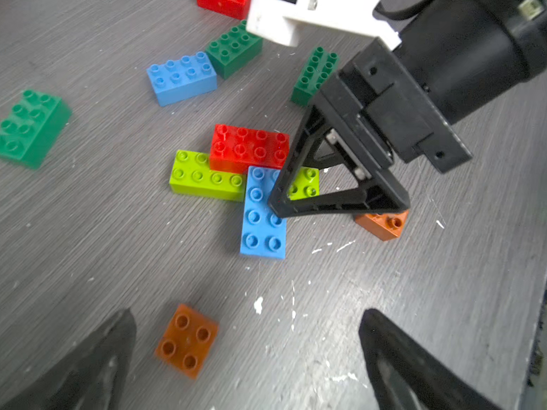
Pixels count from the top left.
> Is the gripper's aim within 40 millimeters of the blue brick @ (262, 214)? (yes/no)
yes
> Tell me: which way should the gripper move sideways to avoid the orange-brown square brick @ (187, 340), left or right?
right
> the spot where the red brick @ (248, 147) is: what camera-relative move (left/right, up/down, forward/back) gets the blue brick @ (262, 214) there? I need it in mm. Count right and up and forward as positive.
[-10, 49, 17]
